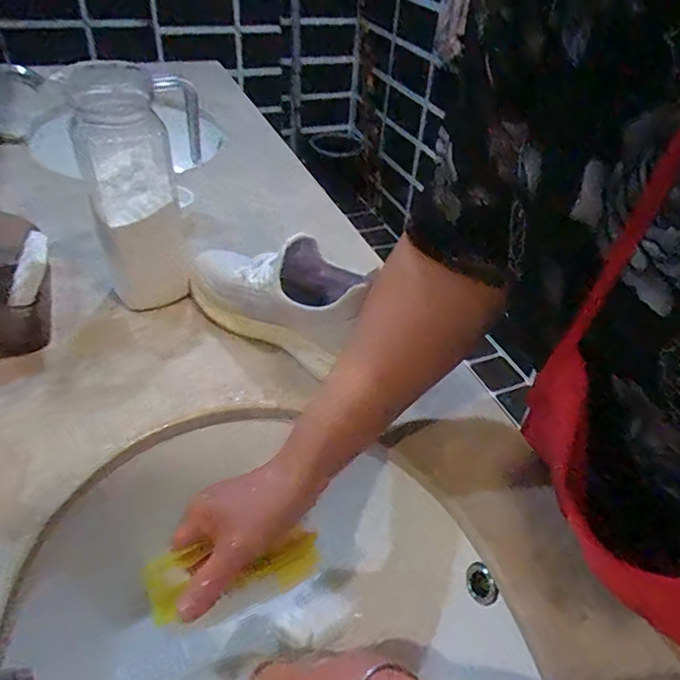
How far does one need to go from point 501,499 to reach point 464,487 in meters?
0.030

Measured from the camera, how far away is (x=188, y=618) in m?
0.370

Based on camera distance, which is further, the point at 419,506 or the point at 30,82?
the point at 30,82

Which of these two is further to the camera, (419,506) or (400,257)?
(419,506)

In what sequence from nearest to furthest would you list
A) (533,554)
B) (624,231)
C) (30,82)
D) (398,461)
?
(624,231), (533,554), (398,461), (30,82)

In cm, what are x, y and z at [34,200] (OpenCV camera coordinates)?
(-43.8, -20.0, 73.9)

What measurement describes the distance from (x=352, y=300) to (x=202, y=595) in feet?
0.844

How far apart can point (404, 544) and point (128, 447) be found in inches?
10.45

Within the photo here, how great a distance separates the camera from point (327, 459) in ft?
1.327

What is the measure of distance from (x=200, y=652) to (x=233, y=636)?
0.030 metres

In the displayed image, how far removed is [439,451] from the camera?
1.531 feet

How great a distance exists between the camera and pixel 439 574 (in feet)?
1.496

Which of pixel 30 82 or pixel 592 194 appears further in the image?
pixel 30 82

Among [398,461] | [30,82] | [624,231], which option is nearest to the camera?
[624,231]

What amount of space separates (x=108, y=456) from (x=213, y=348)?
14.8 cm

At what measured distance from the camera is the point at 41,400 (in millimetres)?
465

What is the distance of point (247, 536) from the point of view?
388 millimetres

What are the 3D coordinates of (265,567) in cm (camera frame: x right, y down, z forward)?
(-5.8, 17.5, 39.6)

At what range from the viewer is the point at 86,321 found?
0.545 m

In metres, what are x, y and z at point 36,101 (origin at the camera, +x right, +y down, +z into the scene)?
(-0.517, -0.406, 0.877)

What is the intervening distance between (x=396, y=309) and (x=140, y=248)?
369mm

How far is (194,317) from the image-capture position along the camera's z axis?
567mm

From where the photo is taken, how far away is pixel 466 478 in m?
0.443
